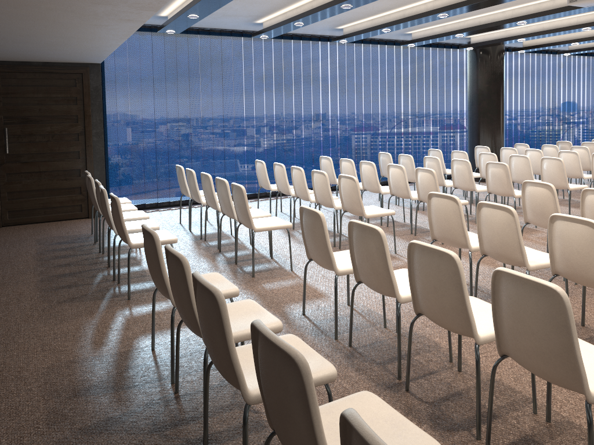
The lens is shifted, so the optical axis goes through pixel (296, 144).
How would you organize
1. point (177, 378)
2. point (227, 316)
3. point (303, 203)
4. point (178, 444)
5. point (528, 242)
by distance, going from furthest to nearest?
point (303, 203) > point (528, 242) > point (177, 378) > point (178, 444) > point (227, 316)

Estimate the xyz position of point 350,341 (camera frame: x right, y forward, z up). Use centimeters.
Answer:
(36, 342, -133)

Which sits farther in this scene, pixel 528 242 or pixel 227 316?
pixel 528 242

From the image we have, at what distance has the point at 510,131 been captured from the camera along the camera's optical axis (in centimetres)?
1269

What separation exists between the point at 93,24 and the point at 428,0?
4565 millimetres

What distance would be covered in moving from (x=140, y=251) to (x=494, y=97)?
838 cm

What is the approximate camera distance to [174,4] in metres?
7.13

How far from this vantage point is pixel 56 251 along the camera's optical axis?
20.0ft

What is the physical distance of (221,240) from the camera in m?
6.47

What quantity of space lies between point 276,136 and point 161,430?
24.2ft

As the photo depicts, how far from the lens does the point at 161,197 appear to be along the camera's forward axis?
8.79 m

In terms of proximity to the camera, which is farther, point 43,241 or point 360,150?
point 360,150

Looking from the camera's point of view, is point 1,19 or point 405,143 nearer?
point 1,19

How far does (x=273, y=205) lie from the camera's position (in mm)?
8870

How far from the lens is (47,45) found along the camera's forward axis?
6045 mm

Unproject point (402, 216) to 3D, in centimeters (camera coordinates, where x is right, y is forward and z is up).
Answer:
(159, 769, -110)

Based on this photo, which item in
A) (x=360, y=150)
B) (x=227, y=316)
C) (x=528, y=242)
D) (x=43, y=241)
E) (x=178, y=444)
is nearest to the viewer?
(x=227, y=316)

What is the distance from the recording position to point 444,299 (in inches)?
98.8

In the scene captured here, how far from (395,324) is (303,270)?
5.01ft

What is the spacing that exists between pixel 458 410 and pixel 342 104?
8060mm

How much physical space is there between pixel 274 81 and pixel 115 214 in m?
5.63

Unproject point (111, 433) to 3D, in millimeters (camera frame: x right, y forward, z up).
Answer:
(-920, 2525, -1440)

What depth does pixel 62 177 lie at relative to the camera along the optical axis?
311 inches
